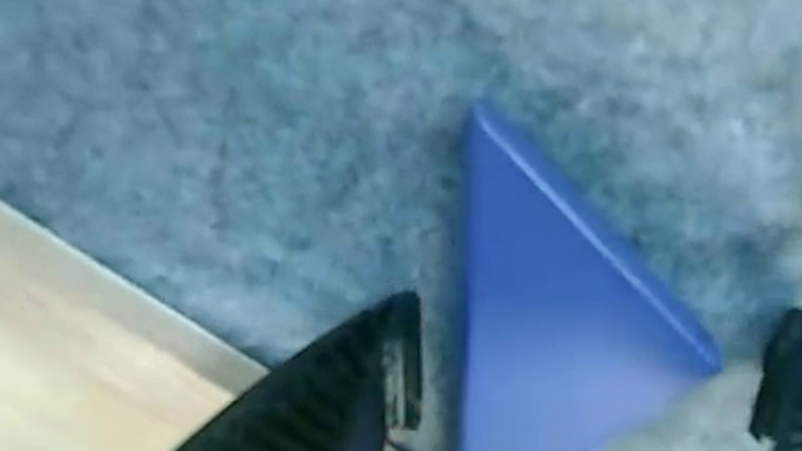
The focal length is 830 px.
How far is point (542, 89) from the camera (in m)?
0.106
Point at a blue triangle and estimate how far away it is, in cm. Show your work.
Position in the image: (583, 344)
Endpoints: (466, 321), (700, 326)
Apparent span = √((700 − 466)² + (326 − 321)²) = 234 px
True span ≈ 3.1 cm
Depth = focal length × true span ÷ apparent span = 830 × 3.1 ÷ 234 = 11.0 cm
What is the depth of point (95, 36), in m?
0.106
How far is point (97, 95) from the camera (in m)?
0.109
